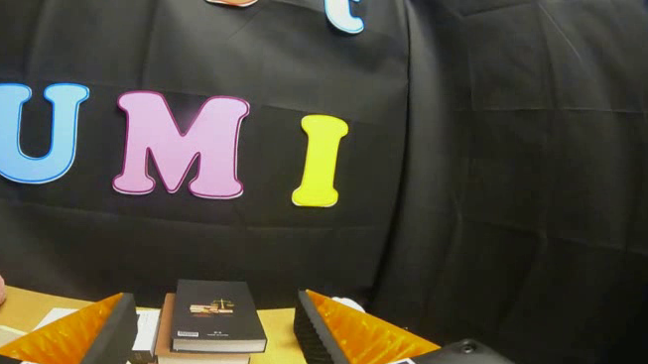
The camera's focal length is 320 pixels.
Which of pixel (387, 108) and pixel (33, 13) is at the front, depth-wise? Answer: pixel (33, 13)
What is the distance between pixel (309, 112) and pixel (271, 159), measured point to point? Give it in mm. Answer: about 204 mm
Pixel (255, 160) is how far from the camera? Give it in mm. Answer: about 910 mm
